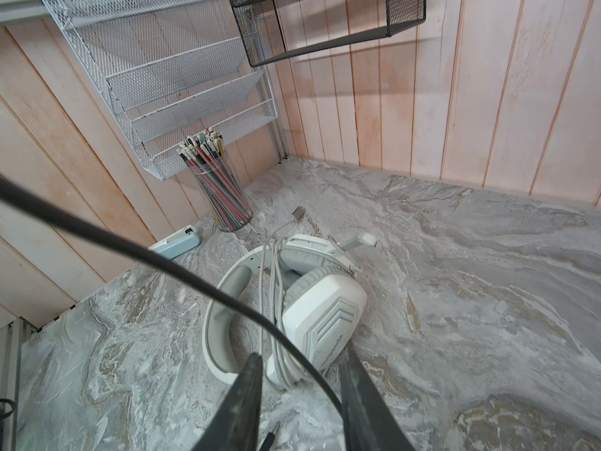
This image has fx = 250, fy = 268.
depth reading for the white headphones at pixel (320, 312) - 238 mm
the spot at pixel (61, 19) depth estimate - 407 mm
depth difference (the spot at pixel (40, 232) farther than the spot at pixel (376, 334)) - 198 mm
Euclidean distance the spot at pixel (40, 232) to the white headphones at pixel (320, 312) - 605 mm
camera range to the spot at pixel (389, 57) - 484 mm
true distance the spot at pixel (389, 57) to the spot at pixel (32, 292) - 847 mm
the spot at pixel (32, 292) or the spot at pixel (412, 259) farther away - The spot at pixel (32, 292)
